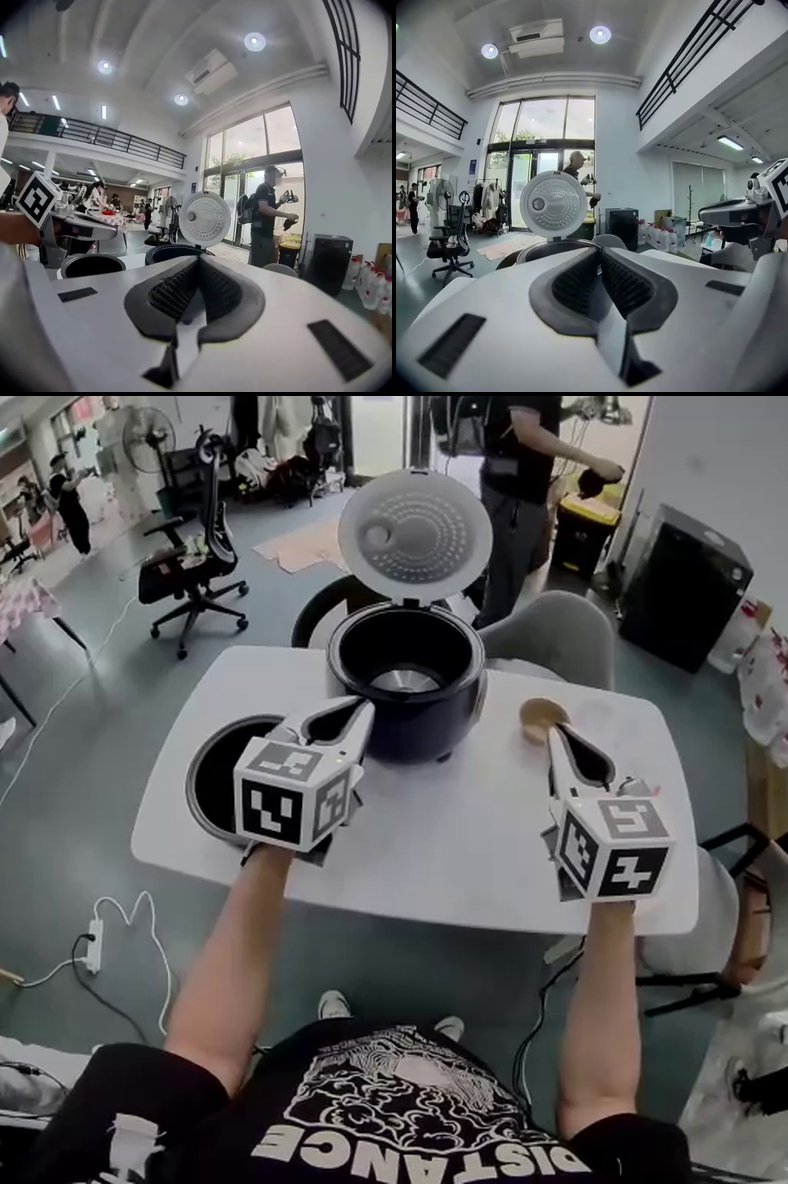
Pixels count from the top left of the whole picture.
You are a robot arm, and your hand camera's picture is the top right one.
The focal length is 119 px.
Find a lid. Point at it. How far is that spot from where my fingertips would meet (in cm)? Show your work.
Where the fingertips would meet: at (606, 245), depth ~ 11.0 cm
Lid: at (554, 205), depth ~ 49.2 cm
Ahead = object depth - fingertip depth = 49.2 - 11.0 = 38.2 cm
Right of the fingertips ~ -19.6 cm
Down from the fingertips ~ 1.0 cm
Distance = sqrt(ahead**2 + right**2 + down**2) = sqrt(38.2**2 + (-19.6)**2 + 1.0**2) = 42.9 cm
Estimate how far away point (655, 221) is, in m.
3.534
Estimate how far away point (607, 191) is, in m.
3.425
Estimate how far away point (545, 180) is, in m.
0.478
